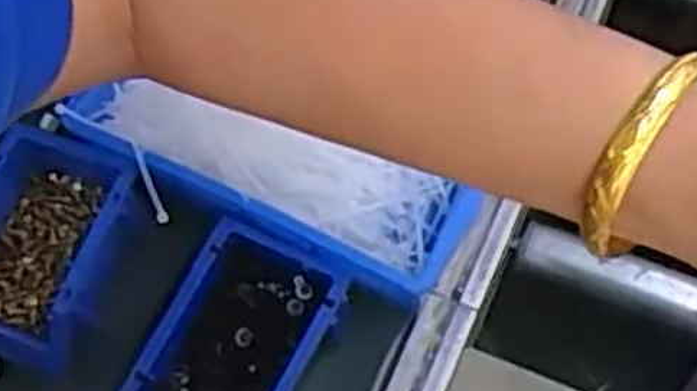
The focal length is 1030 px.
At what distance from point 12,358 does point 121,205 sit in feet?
0.43

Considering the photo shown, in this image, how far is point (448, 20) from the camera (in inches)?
10.83

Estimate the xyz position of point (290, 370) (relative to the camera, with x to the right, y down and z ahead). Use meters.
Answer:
(-0.037, 0.112, 0.671)

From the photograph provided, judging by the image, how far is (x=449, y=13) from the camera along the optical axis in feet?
0.91

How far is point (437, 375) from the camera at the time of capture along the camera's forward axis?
2.468 ft

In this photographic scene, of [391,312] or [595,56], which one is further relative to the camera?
[391,312]

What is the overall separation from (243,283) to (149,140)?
0.435 ft

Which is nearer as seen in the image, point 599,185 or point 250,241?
point 599,185

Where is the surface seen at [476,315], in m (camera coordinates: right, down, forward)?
(0.095, 0.088, 0.767)

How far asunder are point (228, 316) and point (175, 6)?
0.42 metres

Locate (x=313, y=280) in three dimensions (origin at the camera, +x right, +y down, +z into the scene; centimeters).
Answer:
(-2.3, 5.7, 70.0)

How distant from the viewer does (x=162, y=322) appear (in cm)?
69.5

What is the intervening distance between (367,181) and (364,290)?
78 millimetres

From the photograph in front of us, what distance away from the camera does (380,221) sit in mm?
741

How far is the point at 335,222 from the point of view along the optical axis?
0.73 meters

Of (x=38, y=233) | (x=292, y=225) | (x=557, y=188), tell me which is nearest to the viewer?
(x=557, y=188)

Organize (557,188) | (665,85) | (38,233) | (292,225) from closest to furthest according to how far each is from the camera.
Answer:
(665,85) < (557,188) < (292,225) < (38,233)

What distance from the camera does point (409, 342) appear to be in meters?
0.75

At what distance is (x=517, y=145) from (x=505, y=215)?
0.52 meters

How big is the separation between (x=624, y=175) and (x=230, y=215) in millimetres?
474

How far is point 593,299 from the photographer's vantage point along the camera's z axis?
0.80 meters

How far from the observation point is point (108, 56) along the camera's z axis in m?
0.34

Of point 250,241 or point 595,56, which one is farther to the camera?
point 250,241
